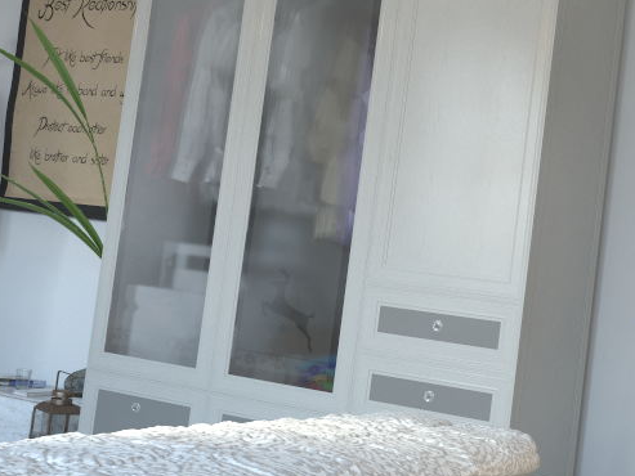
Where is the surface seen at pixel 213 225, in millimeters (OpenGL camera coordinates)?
(-621, 75, -6867)

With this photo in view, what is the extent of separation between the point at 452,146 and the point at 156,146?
11.1 feet

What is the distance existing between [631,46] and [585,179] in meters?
0.58

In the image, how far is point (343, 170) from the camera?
5824 mm

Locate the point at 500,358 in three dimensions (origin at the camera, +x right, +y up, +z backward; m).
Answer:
(0.48, -0.32, -3.00)

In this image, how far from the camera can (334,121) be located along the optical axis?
5.97 m

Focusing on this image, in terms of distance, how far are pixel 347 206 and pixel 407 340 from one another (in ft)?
8.66

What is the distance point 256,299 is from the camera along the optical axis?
6.09 metres

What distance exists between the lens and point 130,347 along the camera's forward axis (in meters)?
6.29

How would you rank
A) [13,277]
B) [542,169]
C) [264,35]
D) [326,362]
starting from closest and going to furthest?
[542,169] < [264,35] < [13,277] < [326,362]

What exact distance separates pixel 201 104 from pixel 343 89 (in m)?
0.77

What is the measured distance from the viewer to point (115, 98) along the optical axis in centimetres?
467

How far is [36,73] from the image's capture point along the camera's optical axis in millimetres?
3997

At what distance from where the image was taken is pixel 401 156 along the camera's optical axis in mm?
3202

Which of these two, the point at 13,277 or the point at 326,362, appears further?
the point at 326,362

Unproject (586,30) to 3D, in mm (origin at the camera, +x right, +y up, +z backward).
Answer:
(776, 600, -3244)

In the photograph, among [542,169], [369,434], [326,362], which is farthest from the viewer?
[326,362]

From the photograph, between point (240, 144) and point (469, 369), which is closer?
point (469, 369)

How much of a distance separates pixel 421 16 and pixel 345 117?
2.73 meters

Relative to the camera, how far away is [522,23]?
10.0ft

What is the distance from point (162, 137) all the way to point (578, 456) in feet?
11.0

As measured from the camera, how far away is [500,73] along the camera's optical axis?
3073mm
